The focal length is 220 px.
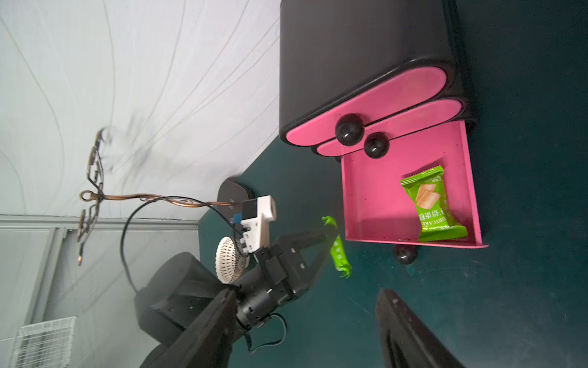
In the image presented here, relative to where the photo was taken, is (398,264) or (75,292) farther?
(75,292)

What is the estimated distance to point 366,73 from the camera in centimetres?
18.9

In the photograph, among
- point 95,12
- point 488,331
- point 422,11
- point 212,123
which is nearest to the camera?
point 422,11

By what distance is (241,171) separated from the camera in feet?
2.37

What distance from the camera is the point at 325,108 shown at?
0.714 ft

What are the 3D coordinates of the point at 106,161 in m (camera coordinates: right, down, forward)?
(-0.456, -0.051, 0.538)

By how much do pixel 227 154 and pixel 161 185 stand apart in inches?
9.10

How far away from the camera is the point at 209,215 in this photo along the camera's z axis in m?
0.83

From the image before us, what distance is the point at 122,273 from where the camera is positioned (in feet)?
2.35

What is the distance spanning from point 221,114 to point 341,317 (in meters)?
0.47

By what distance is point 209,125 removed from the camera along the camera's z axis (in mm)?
534

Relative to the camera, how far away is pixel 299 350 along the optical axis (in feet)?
1.37

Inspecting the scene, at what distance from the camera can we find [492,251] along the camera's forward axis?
0.797ft

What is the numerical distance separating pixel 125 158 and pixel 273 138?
377 mm

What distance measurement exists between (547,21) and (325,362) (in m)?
0.54

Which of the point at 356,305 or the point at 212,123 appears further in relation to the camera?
the point at 212,123

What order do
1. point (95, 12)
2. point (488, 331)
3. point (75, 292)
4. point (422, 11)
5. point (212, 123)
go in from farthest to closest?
point (75, 292), point (212, 123), point (95, 12), point (488, 331), point (422, 11)

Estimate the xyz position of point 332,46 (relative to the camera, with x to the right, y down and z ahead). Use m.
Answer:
(0.040, -0.134, 0.223)

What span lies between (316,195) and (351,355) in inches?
10.21

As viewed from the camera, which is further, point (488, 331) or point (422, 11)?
point (488, 331)

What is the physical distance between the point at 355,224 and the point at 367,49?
0.24 metres

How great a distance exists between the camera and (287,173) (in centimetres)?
53.2

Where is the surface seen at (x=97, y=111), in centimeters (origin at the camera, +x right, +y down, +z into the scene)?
(-38.5, -13.2, 43.2)
